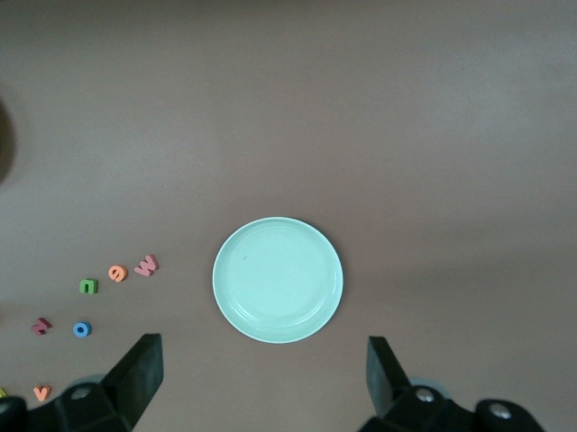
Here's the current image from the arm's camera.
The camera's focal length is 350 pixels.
(1) Give me the depth of the blue plate at (277, 272).
Solution: 54.8 centimetres
